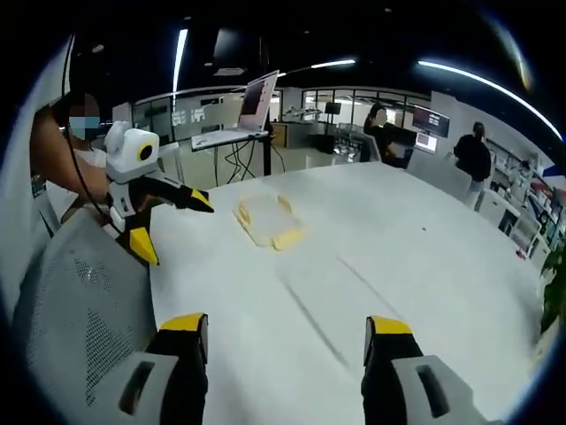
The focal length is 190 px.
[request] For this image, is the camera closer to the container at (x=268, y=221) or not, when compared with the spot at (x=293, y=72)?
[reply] yes
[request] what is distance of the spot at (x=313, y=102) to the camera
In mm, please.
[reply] The depth is 4757 millimetres.
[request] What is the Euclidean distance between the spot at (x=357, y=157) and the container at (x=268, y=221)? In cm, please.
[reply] Close to 430 centimetres.
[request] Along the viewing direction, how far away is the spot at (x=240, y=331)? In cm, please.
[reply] Around 20 centimetres.
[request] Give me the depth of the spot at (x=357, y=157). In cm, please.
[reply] I'd say 396 centimetres.
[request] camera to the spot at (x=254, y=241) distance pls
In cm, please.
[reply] Somewhere near 34 centimetres.
